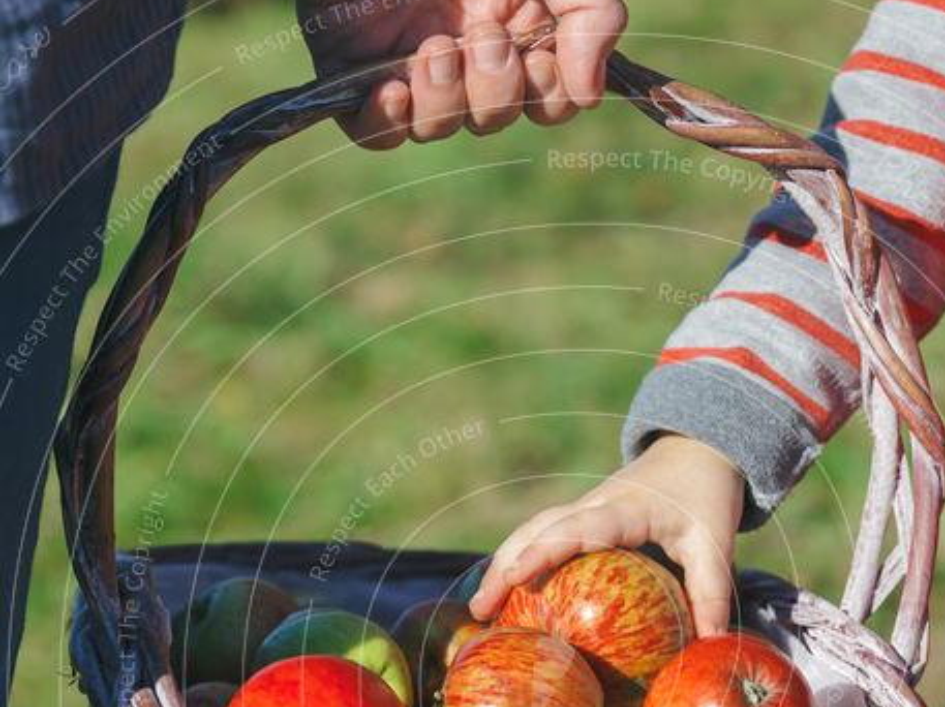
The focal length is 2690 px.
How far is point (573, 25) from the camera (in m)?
1.005
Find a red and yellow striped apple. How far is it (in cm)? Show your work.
Location: (611, 619)
Opposite edges: (513, 590), (681, 648)
Span in the image = sqrt((681 - 513)^2 + (648 - 590)^2) = 178 px
Real span: about 7.1 cm
Depth = focal length * real span / span in the image = 2690 * 7.1 / 178 = 107.3 cm
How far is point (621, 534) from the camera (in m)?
1.080
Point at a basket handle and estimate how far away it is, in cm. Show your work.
Location: (671, 112)
Opposite edges: (106, 304), (919, 354)
Span in the image = sqrt((919 - 106)^2 + (354 - 304)^2) = 815 px
Real span: about 29.7 cm
Depth = focal length * real span / span in the image = 2690 * 29.7 / 815 = 98.0 cm
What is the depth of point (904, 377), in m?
0.979
